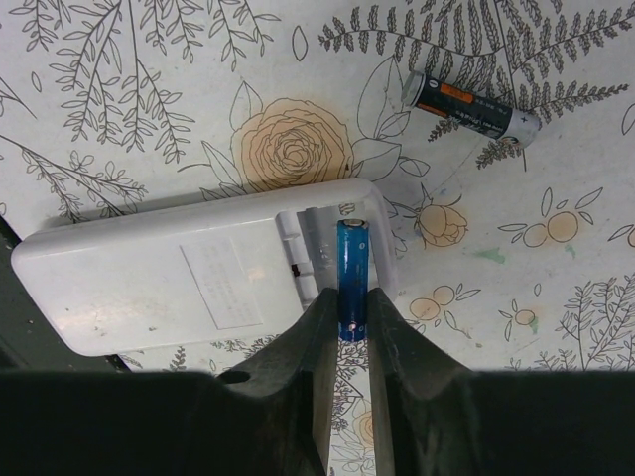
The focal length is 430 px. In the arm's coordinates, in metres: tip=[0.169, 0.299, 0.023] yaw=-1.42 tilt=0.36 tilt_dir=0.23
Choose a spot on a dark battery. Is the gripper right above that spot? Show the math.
Dark battery: pixel (482, 114)
Where the gripper would land: (351, 295)
Gap right in the picture ≈ 0.038 m
Gap up in the picture ≈ 0.060 m
Picture right, in the arm's axes = (cos(yaw), sin(yaw)) = (cos(-1.42), sin(-1.42)) = (0.150, -0.989)
Picture up, in the arm's axes = (-sin(yaw), cos(yaw)) = (0.989, 0.150)
Move = gap right × picture right + gap up × picture up = 0.038 × (0.150, -0.989) + 0.060 × (0.989, 0.150) = (0.065, -0.029) m
New position = tip + move = (0.169, 0.299) + (0.065, -0.029) = (0.234, 0.270) m
Length of the move = √(0.065² + (-0.029)²) = 0.071 m
Lined up (within 0.02 m)? 0.071 ≥ 0.02, so no
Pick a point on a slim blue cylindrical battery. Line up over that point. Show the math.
Slim blue cylindrical battery: pixel (351, 228)
Where the gripper would land: (351, 295)
Gap right in the picture ≈ 0.000 m
Gap up in the picture ≈ 0.027 m
Picture right, in the arm's axes = (cos(yaw), sin(yaw)) = (cos(-1.42), sin(-1.42)) = (0.150, -0.989)
Picture up, in the arm's axes = (-sin(yaw), cos(yaw)) = (0.989, 0.150)
Move = gap right × picture right + gap up × picture up = 0.000 × (0.150, -0.989) + 0.027 × (0.989, 0.150) = (0.027, 0.004) m
New position = tip + move = (0.169, 0.299) + (0.027, 0.004) = (0.196, 0.303) m
Length of the move = √(0.027² + 0.004²) = 0.027 m
Already lined up (within 0.02 m)? 0.027 ≥ 0.02, so no
